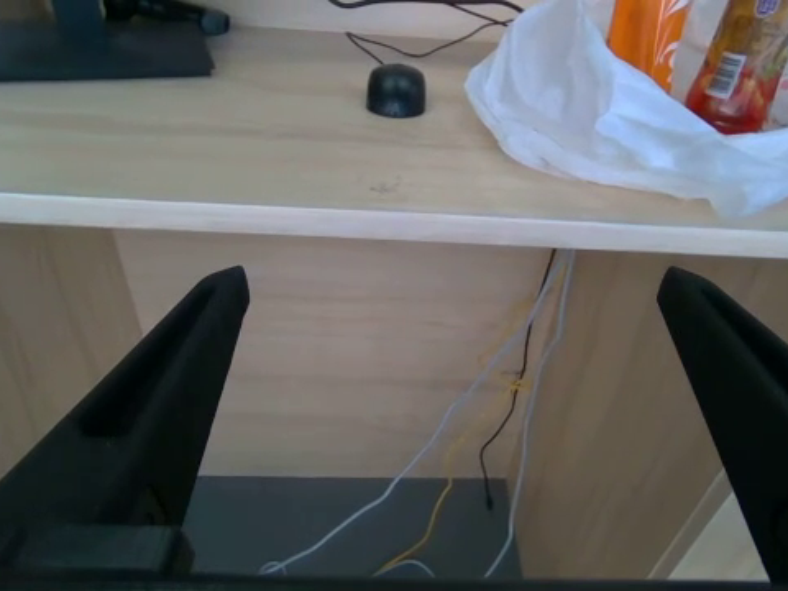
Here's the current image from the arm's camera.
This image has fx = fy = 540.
In terms of distance to the camera, which is greater: the black monitor stand or the white bag?
Answer: the black monitor stand
For the black mouse, is its width over 4 inches?
Answer: no
Give the depth of the black mouse relative to the camera. Give it in inches.
Answer: about 17.5 inches
Quick check: how far is the black mouse at (394, 81) from the black monitor stand at (77, 48) in inches?
Answer: about 12.3 inches
